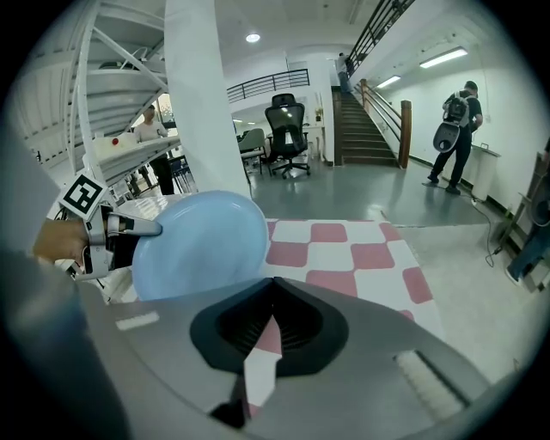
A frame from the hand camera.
### Of the spot at pixel (361, 135) and the spot at pixel (332, 215), which has the smaller depth?
the spot at pixel (332, 215)

### Point to an office chair. (Use 'null' if it's out of view.)
(287, 120)

### Give a pixel on the staircase, and its distance along the optical axis in feet. (Use 'null' if it's out of view.)
(365, 130), 7.8 feet

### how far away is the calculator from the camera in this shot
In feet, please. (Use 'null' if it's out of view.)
null

